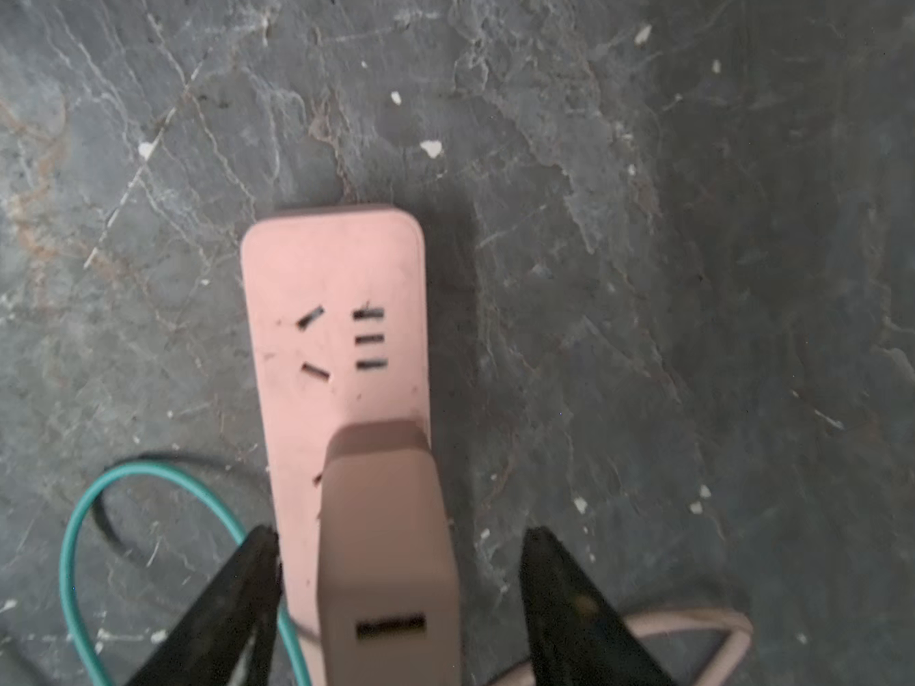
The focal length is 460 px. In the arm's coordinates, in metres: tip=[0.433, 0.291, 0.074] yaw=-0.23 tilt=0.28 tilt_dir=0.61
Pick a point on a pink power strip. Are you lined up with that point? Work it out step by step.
Pink power strip: at (337, 301)
Spot straight below the gripper: (410, 547)
Offset right in the picture: about -0.012 m
Offset up in the picture: about 0.040 m
Picture right, in the arm's axes = (cos(yaw), sin(yaw)) = (cos(-0.23), sin(-0.23)) = (0.974, -0.228)
Picture up, in the arm's axes = (-sin(yaw), cos(yaw)) = (0.228, 0.974)
Move = offset right * picture right + offset up * picture up = -0.012 * (0.974, -0.228) + 0.040 * (0.228, 0.974) = (-0.003, 0.042) m
Target = tip + move = (0.433, 0.291) + (-0.003, 0.042) = (0.430, 0.333) m
Distance to move = sqrt((-0.003)^2 + 0.042^2) = 0.042 m
Lined up (within 0.02 m)? 0.042 >= 0.02, so no
